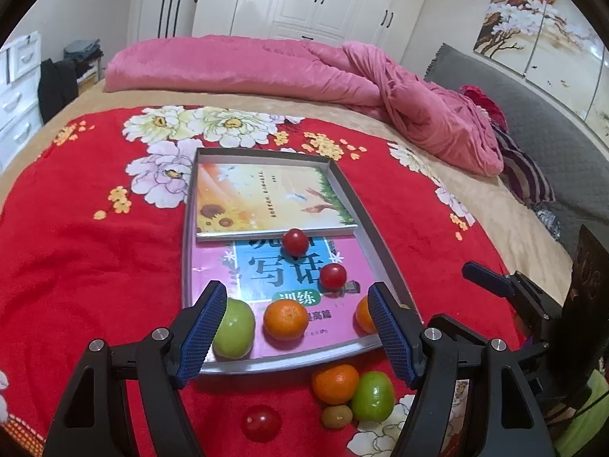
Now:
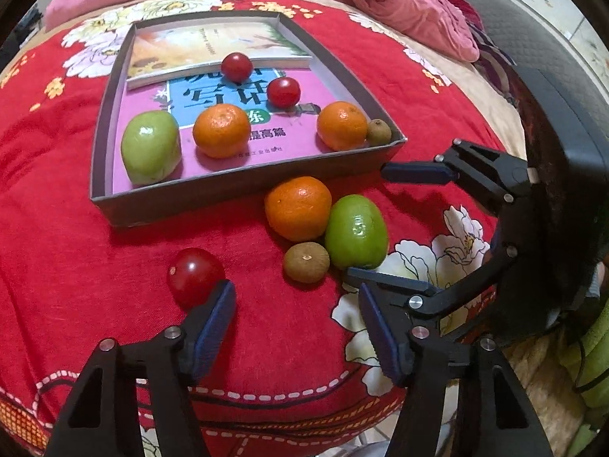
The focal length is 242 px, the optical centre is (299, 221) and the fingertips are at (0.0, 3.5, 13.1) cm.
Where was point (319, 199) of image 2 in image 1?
[351, 381]
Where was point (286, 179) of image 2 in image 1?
[329, 366]
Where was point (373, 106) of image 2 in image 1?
[402, 289]
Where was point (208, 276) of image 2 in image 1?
[271, 424]
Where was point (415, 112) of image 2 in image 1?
[436, 271]
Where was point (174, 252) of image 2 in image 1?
[244, 403]
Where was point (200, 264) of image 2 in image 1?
[268, 417]
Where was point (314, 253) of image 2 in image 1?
[343, 415]
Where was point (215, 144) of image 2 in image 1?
[281, 335]
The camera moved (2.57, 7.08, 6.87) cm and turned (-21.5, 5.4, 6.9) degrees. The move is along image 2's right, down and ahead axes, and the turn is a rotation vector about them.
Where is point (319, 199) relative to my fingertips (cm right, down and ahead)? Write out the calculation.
In image 1: (351, 381)
Lens distortion: too large to triangulate
Estimated depth ≈ 14.0 cm
Right of the camera = (x - centre x) · depth / focal length = (319 - 299) · 14.0 / 242 = 1.2 cm
Down from the camera = (y - centre y) · depth / focal length = (199 - 221) · 14.0 / 242 = -1.3 cm
Offset = (right, down, depth) - fingertips = (1.2, -1.3, 14.0) - (0.0, 3.5, 13.1) = (1.2, -4.8, 0.9) cm
Would closing now pinch that exact spot? no
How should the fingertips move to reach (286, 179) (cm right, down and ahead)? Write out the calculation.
In image 1: (329, 366)
Lens distortion: too large to triangulate
Estimated depth ≈ 14.8 cm
Right of the camera = (x - centre x) · depth / focal length = (286 - 299) · 14.8 / 242 = -0.8 cm
Down from the camera = (y - centre y) · depth / focal length = (179 - 221) · 14.8 / 242 = -2.6 cm
Offset = (right, down, depth) - fingertips = (-0.8, -2.6, 14.8) - (0.0, 3.5, 13.1) = (-0.8, -6.1, 1.7) cm
Would closing now pinch that exact spot? no
